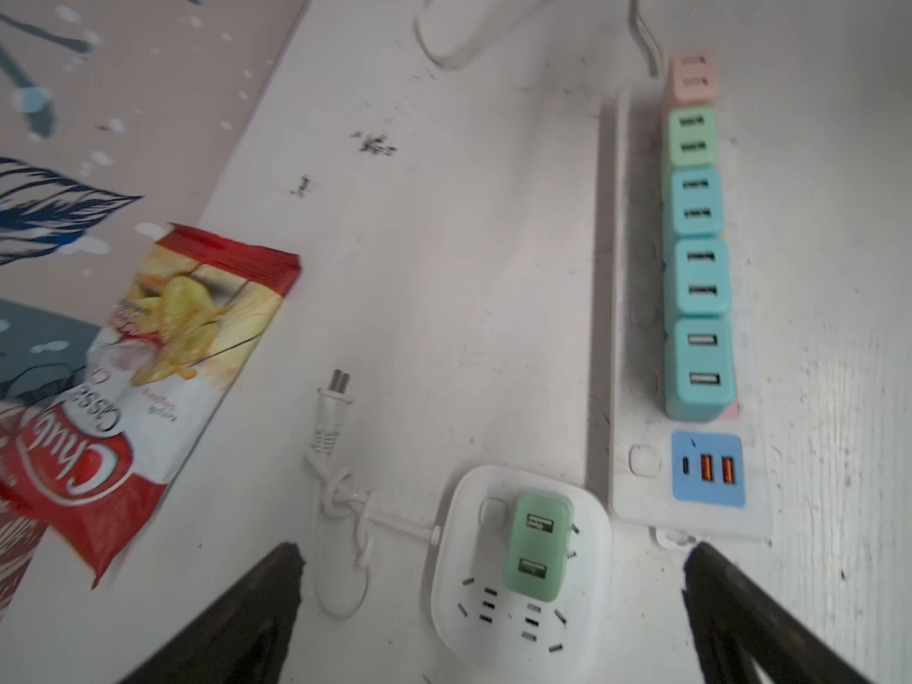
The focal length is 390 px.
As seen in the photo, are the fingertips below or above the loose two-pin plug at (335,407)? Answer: below
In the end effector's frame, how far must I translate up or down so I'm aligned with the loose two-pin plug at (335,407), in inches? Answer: 3.7 inches down
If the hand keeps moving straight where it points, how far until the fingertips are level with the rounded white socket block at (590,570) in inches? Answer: 2.8 inches
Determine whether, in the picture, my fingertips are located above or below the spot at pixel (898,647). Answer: above
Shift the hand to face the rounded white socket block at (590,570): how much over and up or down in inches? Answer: 2.2 inches right and 4.3 inches down
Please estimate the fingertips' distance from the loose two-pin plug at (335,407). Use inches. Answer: 9.5 inches
